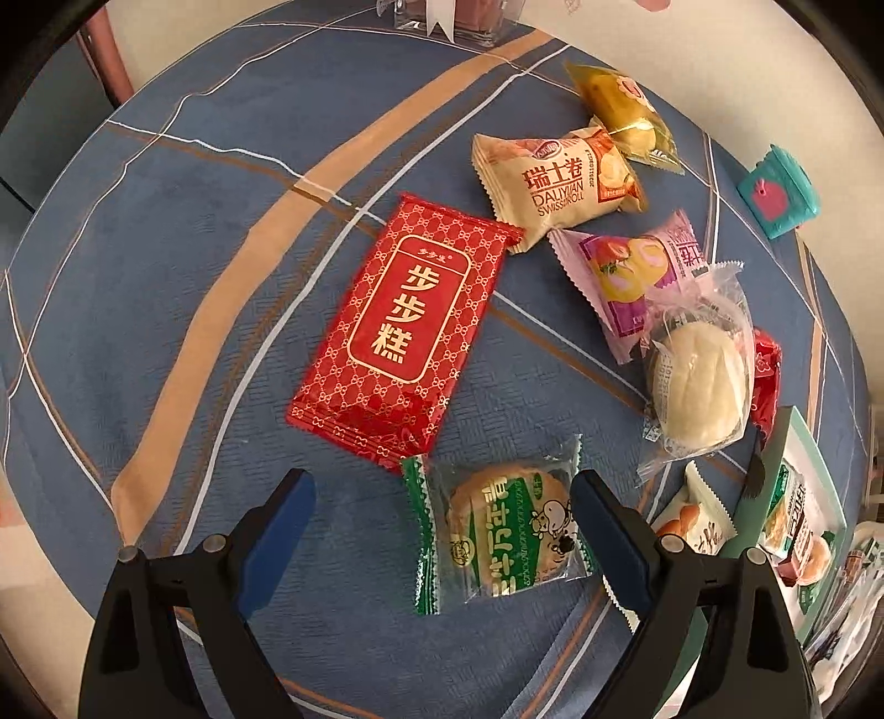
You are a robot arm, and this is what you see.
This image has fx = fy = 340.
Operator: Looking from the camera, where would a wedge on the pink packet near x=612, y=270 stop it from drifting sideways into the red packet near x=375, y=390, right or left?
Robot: left
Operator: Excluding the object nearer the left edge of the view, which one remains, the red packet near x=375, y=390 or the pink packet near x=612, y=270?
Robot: the pink packet
